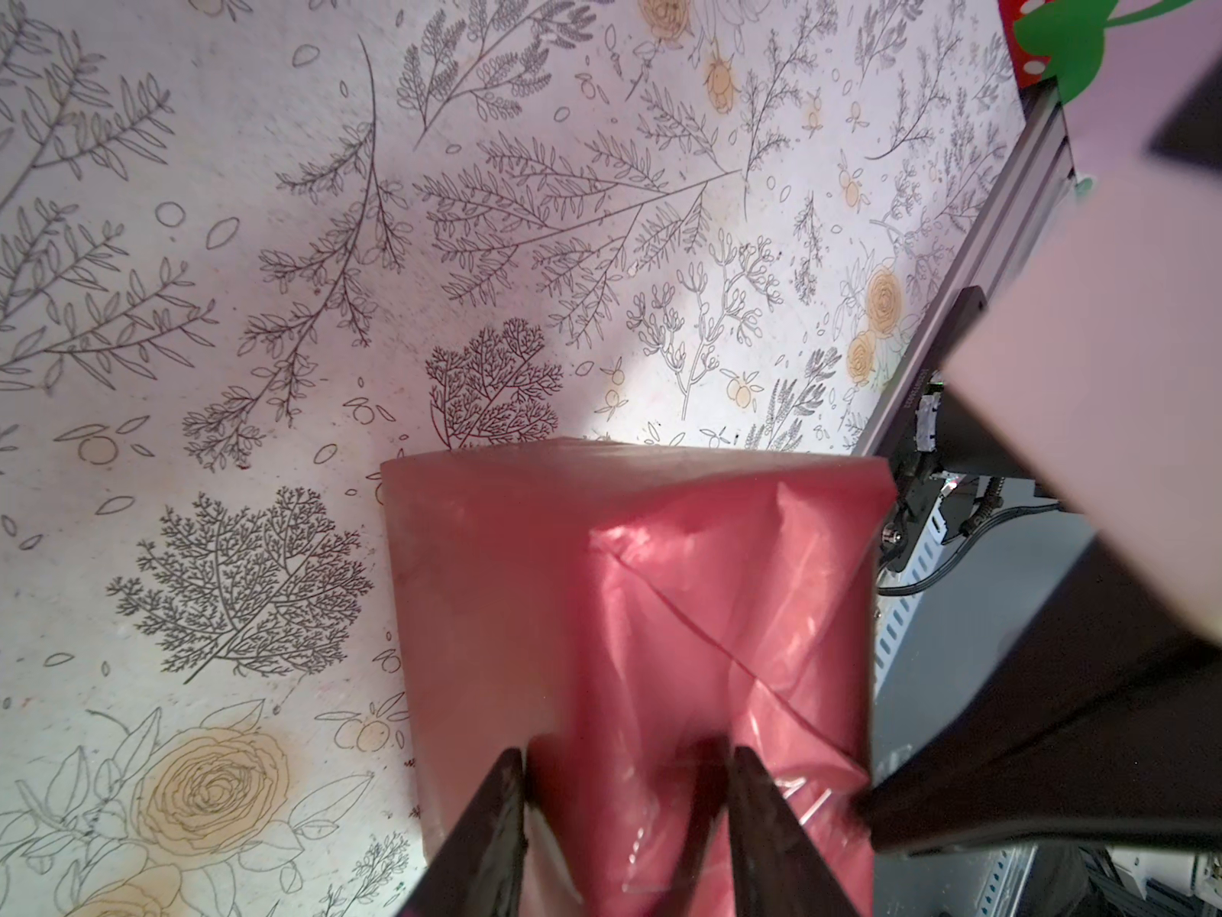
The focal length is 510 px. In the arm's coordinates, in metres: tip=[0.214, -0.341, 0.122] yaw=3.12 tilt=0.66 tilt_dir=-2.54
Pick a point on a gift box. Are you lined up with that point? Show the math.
Gift box: pixel (638, 594)
Going straight down, the gripper lands at: (624, 779)
Offset right in the picture ≈ -0.006 m (measured in the arm's xy plane; from this camera angle, the point appears right of the landing spot)
Offset up in the picture ≈ 0.037 m
Picture right, in the arm's axes = (cos(yaw), sin(yaw)) = (cos(3.12), sin(3.12)) = (-1.000, 0.022)
Picture up, in the arm's axes = (-sin(yaw), cos(yaw)) = (-0.022, -1.000)
Move = offset right × picture right + offset up × picture up = -0.006 × (-1.000, 0.022) + 0.037 × (-0.022, -1.000) = (0.005, -0.037) m
New position = tip + move = (0.214, -0.341) + (0.005, -0.037) = (0.219, -0.378) m
Length of the move = √(0.005² + (-0.037)²) = 0.037 m
Lined up (within 0.02 m)? 0.037 ≥ 0.02, so no
